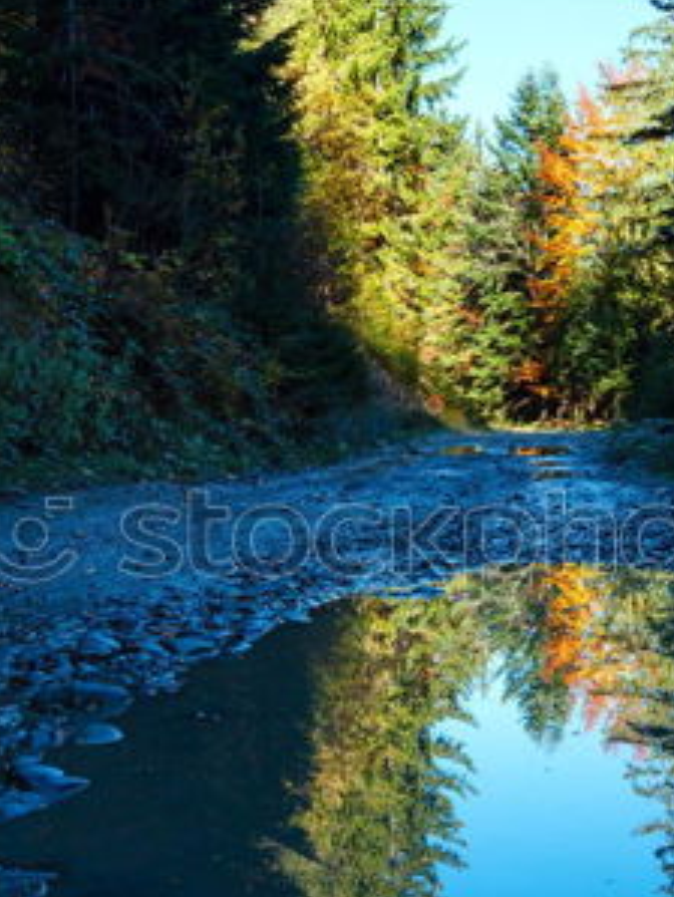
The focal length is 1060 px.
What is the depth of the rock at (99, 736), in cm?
412.5
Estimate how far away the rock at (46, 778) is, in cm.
361.3
